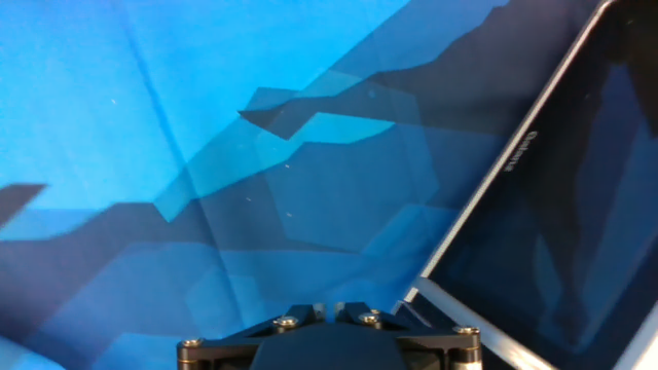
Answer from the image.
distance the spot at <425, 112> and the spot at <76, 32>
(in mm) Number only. 324
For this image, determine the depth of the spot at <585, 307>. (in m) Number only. 0.29
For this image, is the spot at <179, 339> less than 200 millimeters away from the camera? no
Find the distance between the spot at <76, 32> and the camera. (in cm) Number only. 39
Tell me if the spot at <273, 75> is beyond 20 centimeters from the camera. yes
